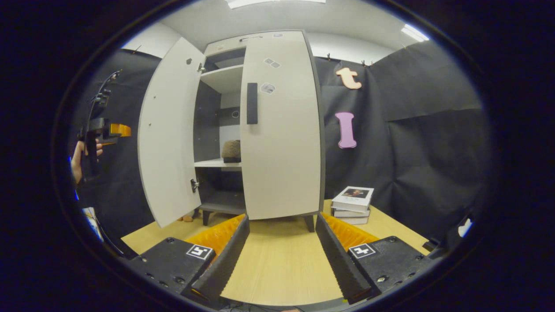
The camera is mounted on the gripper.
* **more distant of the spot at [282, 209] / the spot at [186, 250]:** The spot at [282, 209].
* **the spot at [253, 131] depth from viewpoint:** 41.3 centimetres.
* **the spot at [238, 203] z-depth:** 53.4 centimetres.
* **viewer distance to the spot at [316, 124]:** 43.6 centimetres.
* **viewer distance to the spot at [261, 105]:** 40.8 centimetres.
